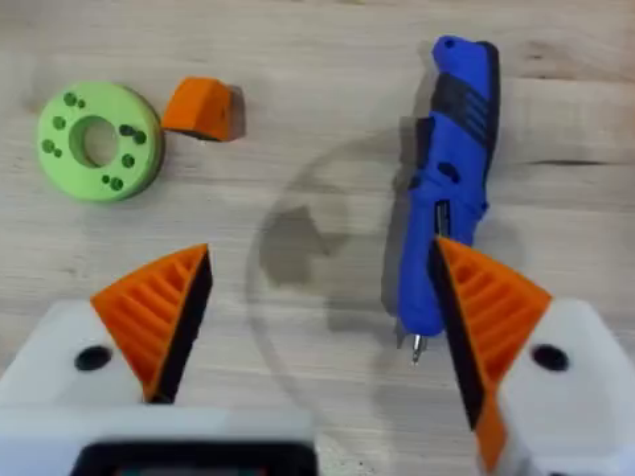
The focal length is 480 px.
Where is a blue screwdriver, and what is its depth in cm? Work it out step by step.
Location: (458, 130)
Edge pixels: (410, 196), (487, 206)
Apparent span = √((487 − 410)² + (206 − 196)²) = 78 px
Real span ≈ 5.2 cm
Distance from the camera = focal length × real span / apparent span = 480 × 5.2 / 78 = 32.0 cm
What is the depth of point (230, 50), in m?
0.357
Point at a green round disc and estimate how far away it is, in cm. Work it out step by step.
Location: (87, 103)
Edge pixels: (37, 141), (162, 141)
Apparent span = 162 − 37 = 125 px
Real span ≈ 9.0 cm
Distance from the camera = focal length × real span / apparent span = 480 × 9.0 / 125 = 34.6 cm
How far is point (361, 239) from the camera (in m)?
0.366
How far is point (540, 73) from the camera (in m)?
0.346
